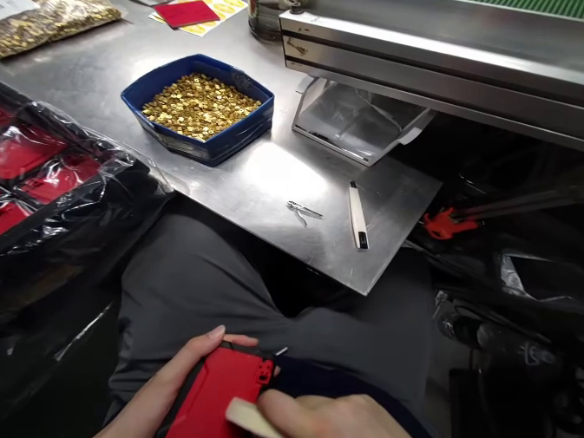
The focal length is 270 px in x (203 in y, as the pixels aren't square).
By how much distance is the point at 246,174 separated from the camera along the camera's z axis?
1.388 ft

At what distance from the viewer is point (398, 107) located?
1.442ft

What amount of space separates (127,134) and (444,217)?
1.899 feet

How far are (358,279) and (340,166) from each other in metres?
0.24

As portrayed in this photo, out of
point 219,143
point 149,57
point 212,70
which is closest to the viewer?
point 219,143

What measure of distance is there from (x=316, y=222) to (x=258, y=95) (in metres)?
0.27

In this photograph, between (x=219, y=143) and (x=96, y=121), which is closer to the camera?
(x=219, y=143)

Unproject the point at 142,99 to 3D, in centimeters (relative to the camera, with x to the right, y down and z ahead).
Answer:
(-20.8, -22.2, 36.0)

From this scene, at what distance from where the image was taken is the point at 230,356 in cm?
30.4

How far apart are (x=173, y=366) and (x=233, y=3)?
786mm

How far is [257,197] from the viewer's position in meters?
0.41

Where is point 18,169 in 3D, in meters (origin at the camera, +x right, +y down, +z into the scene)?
(-0.340, -0.085, 0.350)

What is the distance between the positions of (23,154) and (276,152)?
0.33 m

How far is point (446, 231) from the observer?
49.2 cm

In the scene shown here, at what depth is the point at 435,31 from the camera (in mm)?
232

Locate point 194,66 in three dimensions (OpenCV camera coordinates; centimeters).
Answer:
(-14.8, -30.4, 37.3)

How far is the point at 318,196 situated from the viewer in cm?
42.4

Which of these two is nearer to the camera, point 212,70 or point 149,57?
point 212,70

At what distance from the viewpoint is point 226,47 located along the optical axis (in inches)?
18.23

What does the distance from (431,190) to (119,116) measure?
1.762 ft

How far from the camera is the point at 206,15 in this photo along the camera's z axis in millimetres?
460

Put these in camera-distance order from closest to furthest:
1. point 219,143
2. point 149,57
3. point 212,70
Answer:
point 219,143
point 212,70
point 149,57
